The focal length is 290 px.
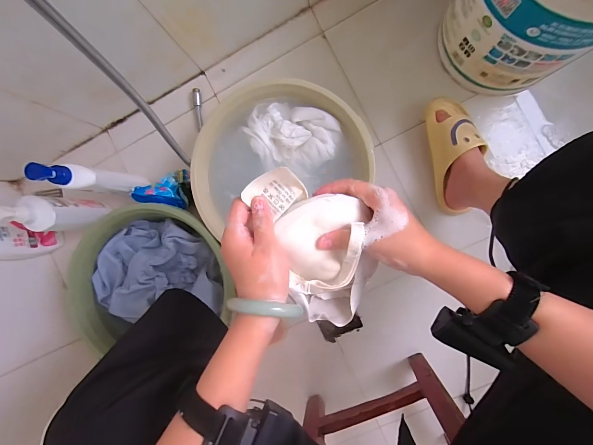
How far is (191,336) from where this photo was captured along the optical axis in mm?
370

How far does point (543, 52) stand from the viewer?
47.2 centimetres

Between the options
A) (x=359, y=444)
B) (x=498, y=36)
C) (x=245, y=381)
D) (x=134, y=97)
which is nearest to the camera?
(x=245, y=381)

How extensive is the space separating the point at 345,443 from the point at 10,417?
710 millimetres

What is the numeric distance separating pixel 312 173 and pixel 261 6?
40.5 cm

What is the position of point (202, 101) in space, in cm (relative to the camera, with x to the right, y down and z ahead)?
(-24.0, -30.7, 74.7)

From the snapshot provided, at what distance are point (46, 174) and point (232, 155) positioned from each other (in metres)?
0.327

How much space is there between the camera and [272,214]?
11.77 inches

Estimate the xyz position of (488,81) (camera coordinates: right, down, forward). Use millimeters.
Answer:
(389, -286, 596)

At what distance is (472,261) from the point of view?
0.267 m

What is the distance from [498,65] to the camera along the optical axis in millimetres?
551

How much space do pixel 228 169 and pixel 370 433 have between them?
70.6 cm

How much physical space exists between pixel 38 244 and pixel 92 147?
0.923ft

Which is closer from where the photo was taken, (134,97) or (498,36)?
(134,97)

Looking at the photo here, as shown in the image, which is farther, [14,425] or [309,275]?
[14,425]

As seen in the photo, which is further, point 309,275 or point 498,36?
point 498,36

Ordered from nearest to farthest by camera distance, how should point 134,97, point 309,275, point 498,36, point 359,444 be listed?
point 309,275 → point 134,97 → point 498,36 → point 359,444

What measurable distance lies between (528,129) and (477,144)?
0.602 feet

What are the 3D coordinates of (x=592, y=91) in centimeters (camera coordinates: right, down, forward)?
(70.2, -31.0, 69.7)

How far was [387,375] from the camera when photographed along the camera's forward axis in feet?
2.328

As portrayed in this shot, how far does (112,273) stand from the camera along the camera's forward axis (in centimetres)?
67.9

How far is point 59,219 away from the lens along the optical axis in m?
0.623

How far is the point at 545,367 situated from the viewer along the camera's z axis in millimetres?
247
